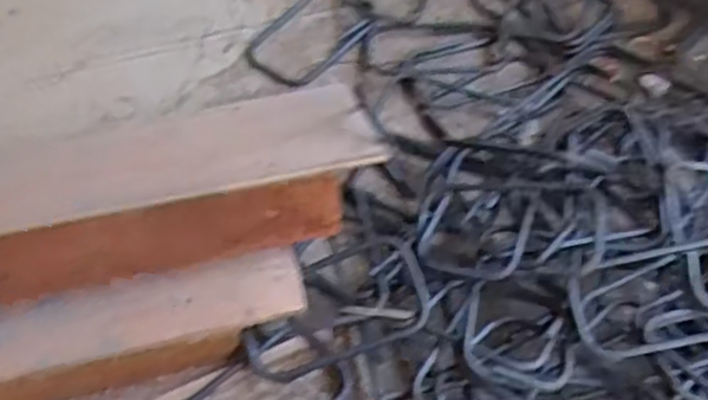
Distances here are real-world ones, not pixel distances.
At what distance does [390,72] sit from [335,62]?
0.198ft

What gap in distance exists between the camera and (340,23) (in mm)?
848

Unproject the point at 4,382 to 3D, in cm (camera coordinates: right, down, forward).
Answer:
(-26.0, 13.6, 57.8)

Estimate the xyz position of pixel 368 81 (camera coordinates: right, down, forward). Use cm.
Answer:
(1.4, -12.0, 79.9)

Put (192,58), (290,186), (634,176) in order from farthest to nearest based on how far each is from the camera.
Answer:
(192,58)
(634,176)
(290,186)

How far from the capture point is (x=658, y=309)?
625 millimetres

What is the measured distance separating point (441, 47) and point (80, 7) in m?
0.389

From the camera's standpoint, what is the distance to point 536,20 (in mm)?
830

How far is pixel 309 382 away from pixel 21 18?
0.520 meters

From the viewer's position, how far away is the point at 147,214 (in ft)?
1.810

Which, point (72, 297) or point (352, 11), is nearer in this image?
point (72, 297)

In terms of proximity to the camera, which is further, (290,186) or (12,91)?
(12,91)

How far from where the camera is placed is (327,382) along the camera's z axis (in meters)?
0.620

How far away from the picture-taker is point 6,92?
0.793 meters

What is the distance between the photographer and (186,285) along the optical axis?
0.588m

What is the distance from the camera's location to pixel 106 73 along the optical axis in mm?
804

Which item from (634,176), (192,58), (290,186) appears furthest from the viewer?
(192,58)

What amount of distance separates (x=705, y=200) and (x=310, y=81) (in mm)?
388

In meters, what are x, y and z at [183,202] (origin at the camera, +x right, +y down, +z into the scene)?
(-0.120, 0.002, 0.552)

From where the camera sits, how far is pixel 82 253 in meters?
0.559

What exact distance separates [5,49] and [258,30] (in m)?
0.265

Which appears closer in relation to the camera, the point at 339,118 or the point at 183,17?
the point at 339,118

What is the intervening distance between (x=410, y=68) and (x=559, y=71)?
0.150 meters
